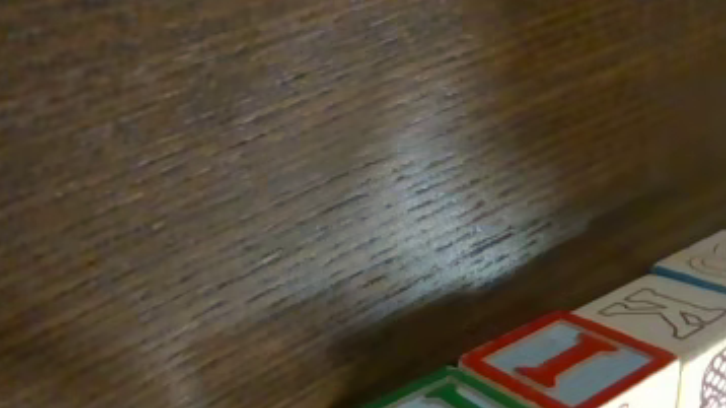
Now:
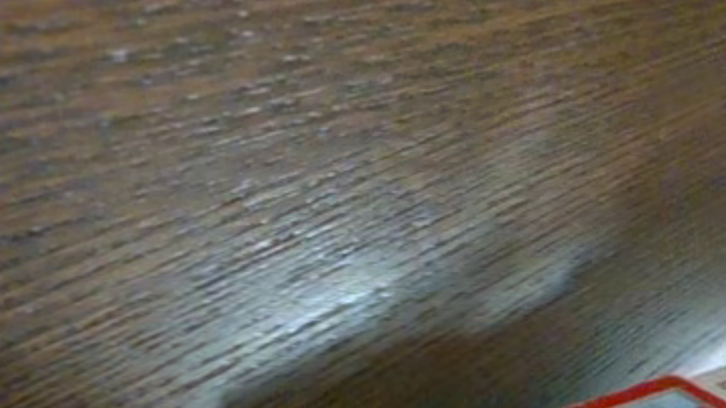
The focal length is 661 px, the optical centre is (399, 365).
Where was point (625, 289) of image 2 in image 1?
[264, 325]
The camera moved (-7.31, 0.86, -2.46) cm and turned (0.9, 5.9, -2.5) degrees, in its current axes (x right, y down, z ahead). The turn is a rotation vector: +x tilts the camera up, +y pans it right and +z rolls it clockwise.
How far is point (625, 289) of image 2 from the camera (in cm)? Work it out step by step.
Same point in image 1: (264, 325)
Lens distortion: small
Corrected for the turn = (264, 325) rotated by (-0.9, -5.9, 2.5) degrees = (193, 327)
Shift in x = 193 - 625 = -432 px
Pixels from centre = 193 - 399 = -206 px
Depth = (focal length × move right - pixels from centre × move ahead) / shift = (661 × (-7.31) - (-206) × (-2.46)) / (-432) = (-4831.91 - 506.76) / (-432) = -5338.67 / (-432) = 12.4 cm
